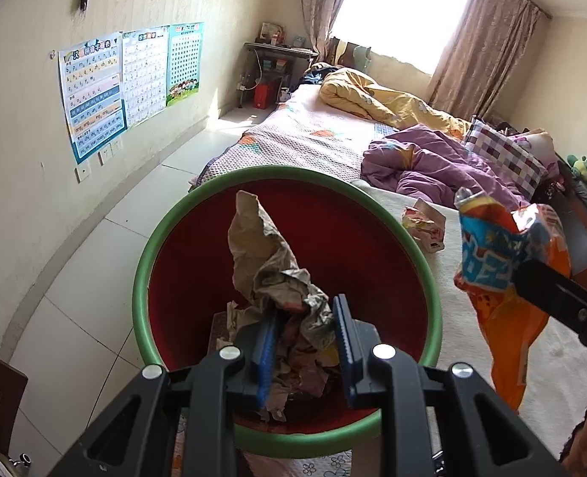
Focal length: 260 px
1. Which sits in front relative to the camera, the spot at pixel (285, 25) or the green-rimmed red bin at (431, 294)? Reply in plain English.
Looks like the green-rimmed red bin at (431, 294).
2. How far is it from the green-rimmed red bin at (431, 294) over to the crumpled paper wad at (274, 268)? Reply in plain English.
Close to 14.7cm.
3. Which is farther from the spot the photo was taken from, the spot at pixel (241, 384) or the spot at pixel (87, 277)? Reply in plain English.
The spot at pixel (87, 277) is the more distant one.
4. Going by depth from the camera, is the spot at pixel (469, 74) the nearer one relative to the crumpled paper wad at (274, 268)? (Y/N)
N.
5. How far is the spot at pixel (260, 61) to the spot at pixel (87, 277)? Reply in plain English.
252.6cm or so.
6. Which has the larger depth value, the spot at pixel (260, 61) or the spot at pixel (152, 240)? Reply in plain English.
My answer is the spot at pixel (260, 61).
